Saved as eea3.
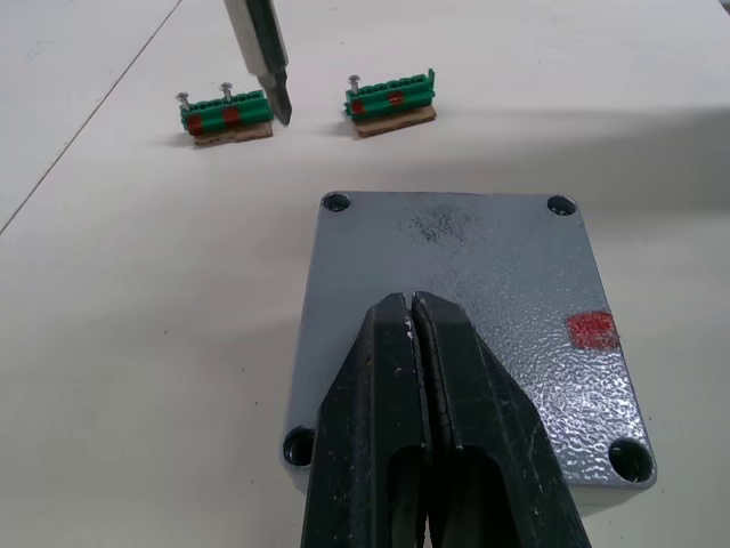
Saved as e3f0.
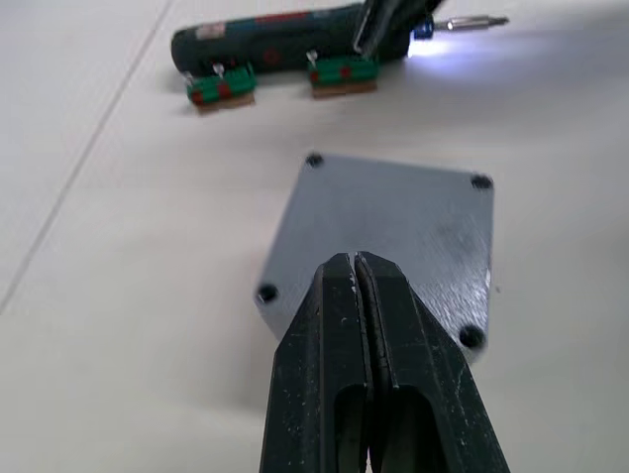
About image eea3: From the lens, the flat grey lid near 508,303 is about 0.11 m away.
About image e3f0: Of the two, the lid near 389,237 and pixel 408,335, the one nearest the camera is pixel 408,335.
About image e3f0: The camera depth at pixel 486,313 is 0.12 m.
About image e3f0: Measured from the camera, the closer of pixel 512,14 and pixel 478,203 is pixel 478,203.
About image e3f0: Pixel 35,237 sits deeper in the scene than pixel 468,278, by 0.11 m.
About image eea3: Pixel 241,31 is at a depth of 0.10 m.
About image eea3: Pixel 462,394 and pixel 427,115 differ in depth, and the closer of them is pixel 462,394.
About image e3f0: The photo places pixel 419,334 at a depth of 0.06 m.
